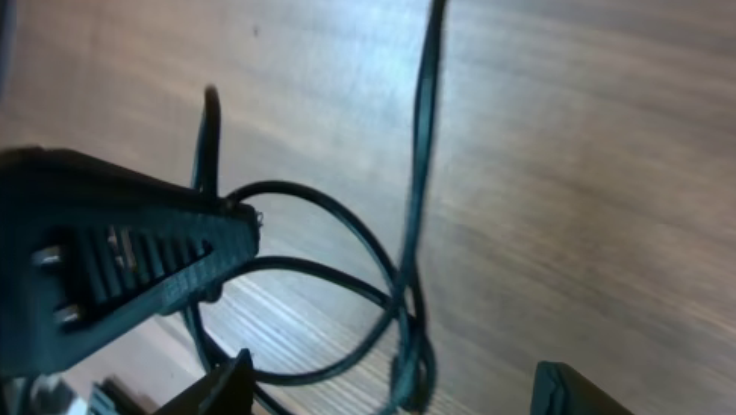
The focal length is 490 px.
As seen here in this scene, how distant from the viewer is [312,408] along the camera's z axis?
1.455ft

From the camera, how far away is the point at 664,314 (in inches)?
11.49

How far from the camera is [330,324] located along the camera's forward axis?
1.401 ft

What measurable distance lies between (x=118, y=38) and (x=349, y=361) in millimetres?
436

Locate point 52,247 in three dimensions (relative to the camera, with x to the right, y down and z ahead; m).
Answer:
(-0.096, 0.012, 0.155)

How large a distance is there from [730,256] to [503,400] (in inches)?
6.95

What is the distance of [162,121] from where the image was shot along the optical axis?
1.738 ft

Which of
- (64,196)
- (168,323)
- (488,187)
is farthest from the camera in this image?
(168,323)

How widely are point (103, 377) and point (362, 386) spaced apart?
1.233 feet

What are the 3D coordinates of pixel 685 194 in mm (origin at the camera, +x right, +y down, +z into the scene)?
(191, -8, 283)

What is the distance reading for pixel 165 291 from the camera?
0.171 m

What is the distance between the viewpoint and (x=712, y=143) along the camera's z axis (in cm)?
27.4

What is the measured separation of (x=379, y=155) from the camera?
393 mm

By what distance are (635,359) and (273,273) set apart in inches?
11.93

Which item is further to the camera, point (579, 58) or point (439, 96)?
point (439, 96)

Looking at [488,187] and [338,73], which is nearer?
[488,187]

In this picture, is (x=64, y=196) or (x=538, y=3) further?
(x=538, y=3)

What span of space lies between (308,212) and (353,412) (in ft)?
0.575

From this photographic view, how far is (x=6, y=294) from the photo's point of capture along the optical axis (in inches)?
5.97

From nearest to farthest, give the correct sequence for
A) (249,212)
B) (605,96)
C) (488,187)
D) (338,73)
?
(249,212)
(605,96)
(488,187)
(338,73)

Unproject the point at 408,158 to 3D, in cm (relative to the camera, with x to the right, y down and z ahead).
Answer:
(3.2, -3.8, 38.0)

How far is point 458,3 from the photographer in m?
0.352

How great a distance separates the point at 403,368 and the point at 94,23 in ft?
1.717
